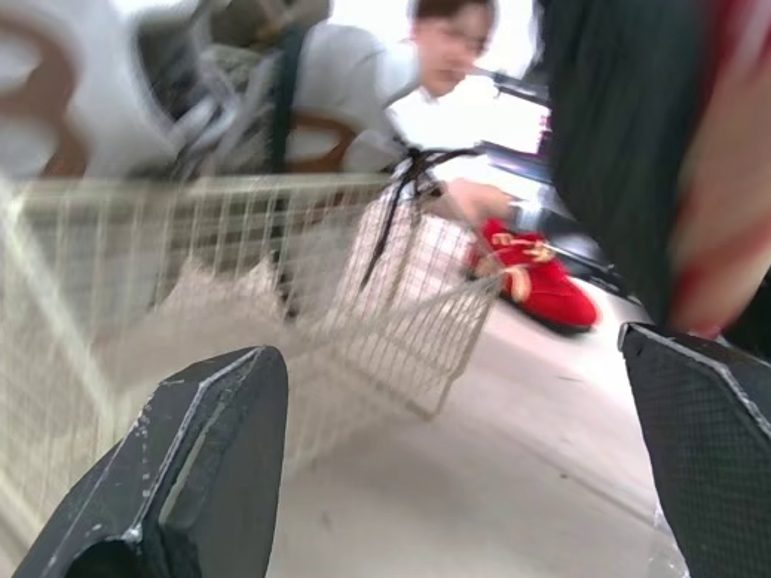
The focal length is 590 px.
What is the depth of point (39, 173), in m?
0.18
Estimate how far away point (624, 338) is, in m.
0.11
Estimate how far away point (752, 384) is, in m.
0.07
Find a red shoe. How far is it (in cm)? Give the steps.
Location: (538, 289)
Edges: (517, 308), (553, 254)
Span in the image = √((553 − 517)² + (308 − 254)²) = 65 px
True span ≈ 7.1 cm
Depth = focal length × true span ÷ span in the image = 590 × 7.1 ÷ 65 = 64.4 cm
